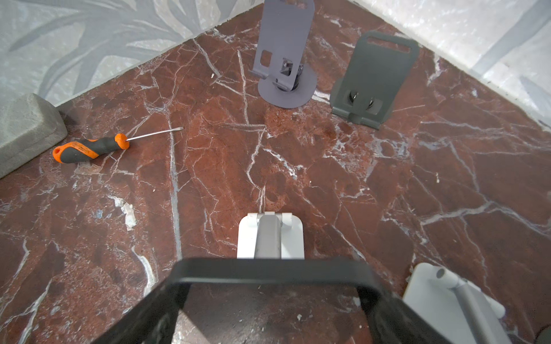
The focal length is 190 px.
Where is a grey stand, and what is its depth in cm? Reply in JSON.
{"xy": [364, 92], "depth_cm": 21.9}
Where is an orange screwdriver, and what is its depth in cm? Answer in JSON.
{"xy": [83, 149], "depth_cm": 23.5}
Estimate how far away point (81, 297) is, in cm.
19.3
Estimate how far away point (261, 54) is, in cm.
23.6
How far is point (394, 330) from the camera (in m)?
0.063
